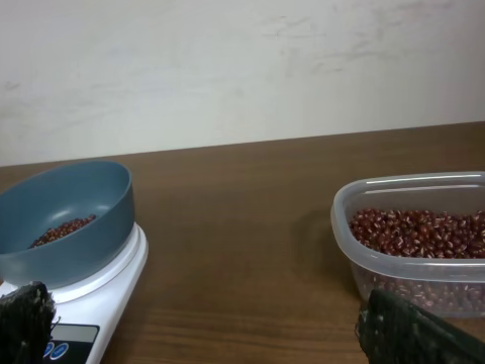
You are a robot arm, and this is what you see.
Relative to the jaws, the side-to-side position of the bowl near x=79, y=190 is 165 mm left.
The approach-axis offset between the TCP and the bowl near x=79, y=190 is 293 mm.
